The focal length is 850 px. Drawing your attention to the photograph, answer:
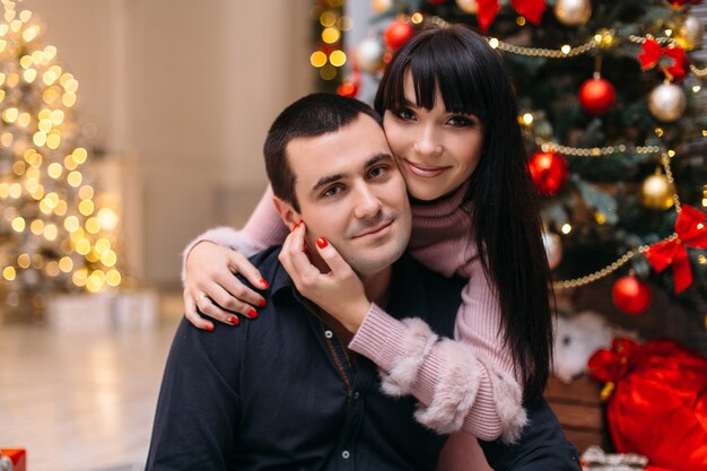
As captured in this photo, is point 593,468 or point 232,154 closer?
point 593,468

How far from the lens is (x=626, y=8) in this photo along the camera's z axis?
8.74 ft

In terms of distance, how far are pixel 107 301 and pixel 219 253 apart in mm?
3918

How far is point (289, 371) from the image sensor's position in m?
1.53

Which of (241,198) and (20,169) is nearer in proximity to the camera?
(20,169)

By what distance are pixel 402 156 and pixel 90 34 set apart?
558 cm

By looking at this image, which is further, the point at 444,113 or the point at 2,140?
the point at 2,140

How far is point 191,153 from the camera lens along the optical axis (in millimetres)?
7816

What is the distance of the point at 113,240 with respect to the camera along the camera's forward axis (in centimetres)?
555

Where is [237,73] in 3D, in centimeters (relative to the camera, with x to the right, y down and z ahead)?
(-107, -150, 789)

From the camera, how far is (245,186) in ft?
25.8

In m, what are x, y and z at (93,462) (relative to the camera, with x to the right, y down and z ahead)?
(-0.80, 0.69, 2.60)

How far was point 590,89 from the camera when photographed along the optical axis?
2.52 m

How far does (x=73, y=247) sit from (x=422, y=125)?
4233 mm

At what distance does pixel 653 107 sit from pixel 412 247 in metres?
1.05

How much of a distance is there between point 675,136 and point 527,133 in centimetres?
43

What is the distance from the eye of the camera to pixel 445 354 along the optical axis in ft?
4.98

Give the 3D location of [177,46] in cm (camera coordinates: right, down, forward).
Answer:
(-157, -168, 759)

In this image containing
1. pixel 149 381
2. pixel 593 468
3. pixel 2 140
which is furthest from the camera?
pixel 2 140

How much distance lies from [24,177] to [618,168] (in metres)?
3.86

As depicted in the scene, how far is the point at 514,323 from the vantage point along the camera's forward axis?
162 centimetres

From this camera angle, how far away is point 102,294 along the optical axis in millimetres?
5414

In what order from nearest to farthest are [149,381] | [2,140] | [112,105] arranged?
[149,381]
[2,140]
[112,105]
